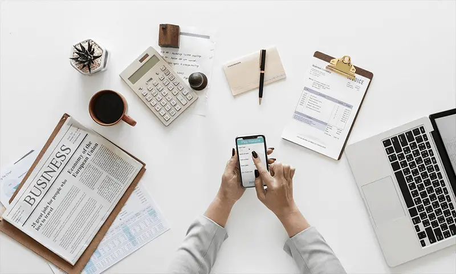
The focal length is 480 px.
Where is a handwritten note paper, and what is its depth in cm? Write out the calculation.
Location: (194, 59)
Edges: (189, 27), (202, 115)
Span in the image = √((202 - 189)² + (115 - 27)²) = 89 px
True span ≈ 22.5 cm
Depth = focal length · true span / span in the image = 480 · 22.5 / 89 = 121.3 cm
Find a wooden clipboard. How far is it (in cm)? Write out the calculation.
Location: (358, 72)
Edges: (333, 57), (340, 158)
Span in the image = √((340 - 333)² + (158 - 57)²) = 101 px
True span ≈ 25.8 cm
Depth = focal length · true span / span in the image = 480 · 25.8 / 101 = 122.6 cm
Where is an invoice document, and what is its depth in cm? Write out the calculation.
Location: (326, 109)
Edges: (310, 148), (340, 75)
Span in the image = √((340 - 310)² + (148 - 75)²) = 79 px
True span ≈ 20.0 cm
Depth = focal length · true span / span in the image = 480 · 20.0 / 79 = 121.5 cm
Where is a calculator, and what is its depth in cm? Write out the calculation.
Location: (158, 86)
Edges: (134, 60), (182, 112)
Span in the image = √((182 - 134)² + (112 - 60)²) = 71 px
True span ≈ 17.9 cm
Depth = focal length · true span / span in the image = 480 · 17.9 / 71 = 121.0 cm
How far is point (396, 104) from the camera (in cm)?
122.2
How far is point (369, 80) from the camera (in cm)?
121.5
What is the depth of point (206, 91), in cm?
122.2
